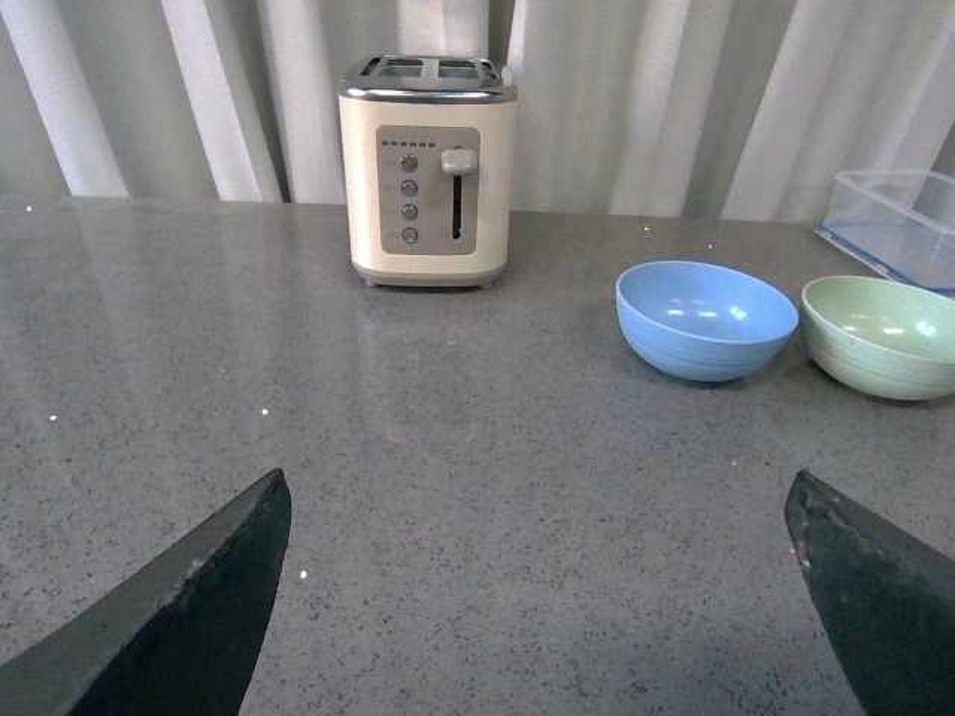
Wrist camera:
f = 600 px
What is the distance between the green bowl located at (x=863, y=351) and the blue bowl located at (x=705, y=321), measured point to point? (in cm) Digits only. 12.3
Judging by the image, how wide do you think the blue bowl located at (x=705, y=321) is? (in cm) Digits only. 13.1
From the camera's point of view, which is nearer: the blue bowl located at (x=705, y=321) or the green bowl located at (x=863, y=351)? green bowl
